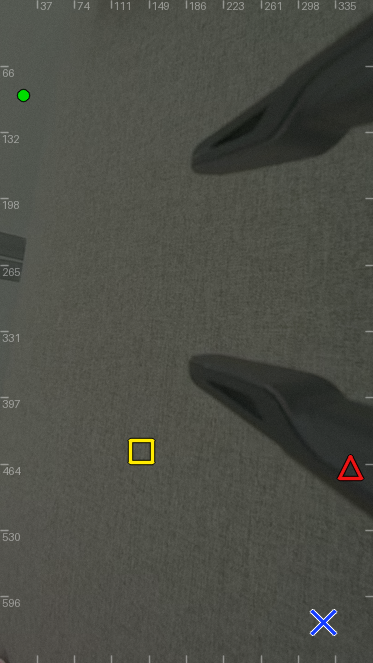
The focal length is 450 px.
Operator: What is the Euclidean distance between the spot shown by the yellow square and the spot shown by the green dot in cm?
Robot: Roughly 71.0 centimeters.
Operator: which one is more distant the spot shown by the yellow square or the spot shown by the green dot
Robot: The spot shown by the green dot.
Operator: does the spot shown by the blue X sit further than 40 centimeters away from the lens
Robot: No.
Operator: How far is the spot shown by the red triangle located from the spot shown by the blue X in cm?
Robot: Roughly 12.2 centimeters.
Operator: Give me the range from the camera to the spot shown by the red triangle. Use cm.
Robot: Roughly 7.0 centimeters.
